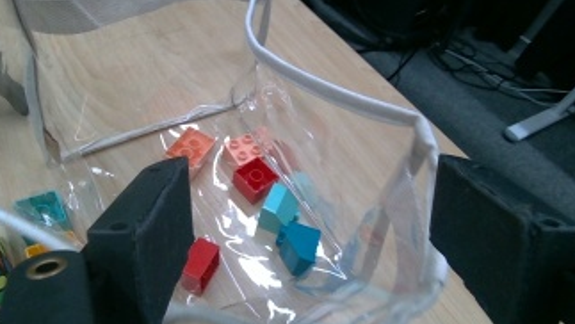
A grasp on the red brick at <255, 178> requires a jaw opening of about 4 centimetres.
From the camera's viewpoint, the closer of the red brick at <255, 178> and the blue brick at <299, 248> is the blue brick.
